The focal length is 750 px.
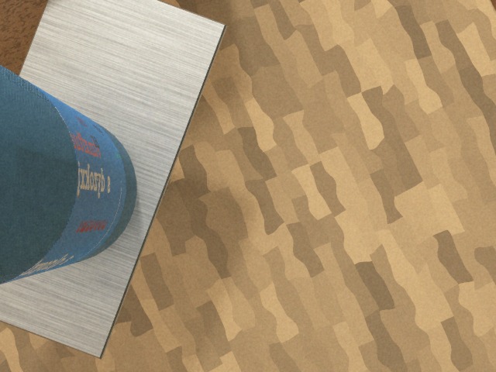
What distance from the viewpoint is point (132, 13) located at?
448mm

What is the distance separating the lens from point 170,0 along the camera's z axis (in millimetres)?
613

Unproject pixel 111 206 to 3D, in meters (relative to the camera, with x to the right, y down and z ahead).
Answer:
(-0.067, 0.010, 0.367)

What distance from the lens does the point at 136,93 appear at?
447 millimetres

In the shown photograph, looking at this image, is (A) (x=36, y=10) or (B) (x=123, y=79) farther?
(A) (x=36, y=10)

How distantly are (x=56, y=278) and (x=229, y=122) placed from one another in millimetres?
220

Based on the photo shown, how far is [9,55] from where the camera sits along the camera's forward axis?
56.4 cm

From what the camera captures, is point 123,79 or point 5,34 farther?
point 5,34

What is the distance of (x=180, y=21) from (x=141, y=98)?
0.05m

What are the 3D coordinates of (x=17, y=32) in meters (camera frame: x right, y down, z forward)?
(-0.165, -0.110, 0.536)

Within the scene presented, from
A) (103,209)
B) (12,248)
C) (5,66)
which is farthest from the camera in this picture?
(5,66)

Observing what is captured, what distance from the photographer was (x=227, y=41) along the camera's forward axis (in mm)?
612

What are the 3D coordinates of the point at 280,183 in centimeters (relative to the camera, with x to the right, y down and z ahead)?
(2.7, -0.2, 60.7)

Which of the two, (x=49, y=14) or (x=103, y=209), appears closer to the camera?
(x=103, y=209)

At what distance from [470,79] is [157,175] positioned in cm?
29.8

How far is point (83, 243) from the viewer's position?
0.35 m

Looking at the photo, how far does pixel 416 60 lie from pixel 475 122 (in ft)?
0.23

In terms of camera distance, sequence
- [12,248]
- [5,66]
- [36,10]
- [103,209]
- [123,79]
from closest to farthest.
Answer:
[12,248], [103,209], [123,79], [36,10], [5,66]

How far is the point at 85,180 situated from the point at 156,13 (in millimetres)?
177

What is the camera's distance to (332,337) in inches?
23.73

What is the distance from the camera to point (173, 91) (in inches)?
17.58

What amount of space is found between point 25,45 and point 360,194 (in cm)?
28.6

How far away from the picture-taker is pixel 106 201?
35.3cm
